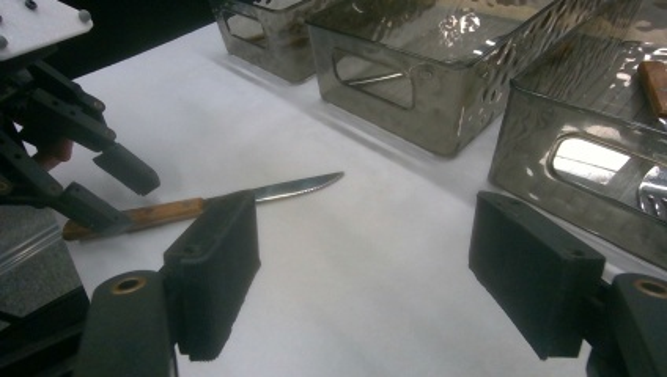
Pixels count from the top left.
> Depth estimate for the point at 118,270, please. Tell me briefly.
I'd say 0.228 meters.
> Is it the knife at pixel 180,211 or the point at 395,335 that's farther from the camera? Tell me briefly.
The knife at pixel 180,211.
> More than 0.1 meters between the camera and the white table at pixel 378,259? True or false?
true
> Camera-to-point at 332,225 range? Tell me briefly.
I'd say 0.233 meters.
